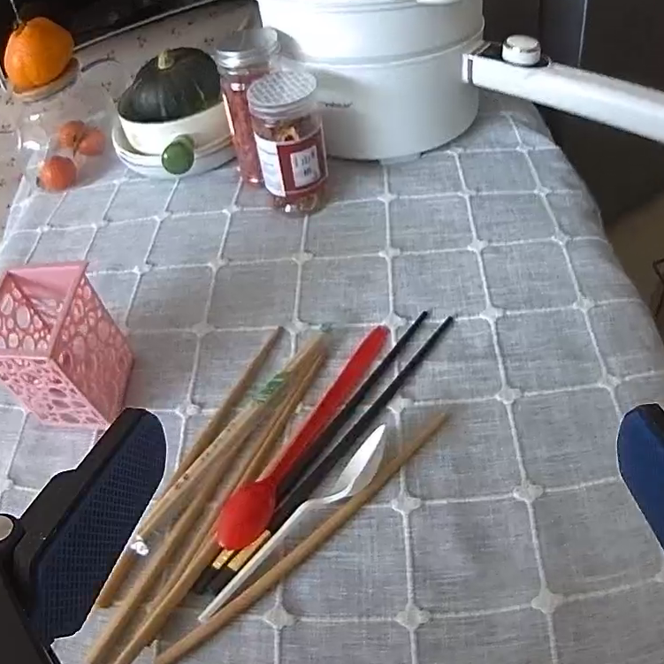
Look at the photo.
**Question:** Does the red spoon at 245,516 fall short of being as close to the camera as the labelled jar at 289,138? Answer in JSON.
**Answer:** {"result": "no"}

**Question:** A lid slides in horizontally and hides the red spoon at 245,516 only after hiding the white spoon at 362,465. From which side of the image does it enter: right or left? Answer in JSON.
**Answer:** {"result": "right"}

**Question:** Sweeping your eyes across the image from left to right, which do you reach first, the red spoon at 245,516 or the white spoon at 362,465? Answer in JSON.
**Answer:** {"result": "the red spoon"}

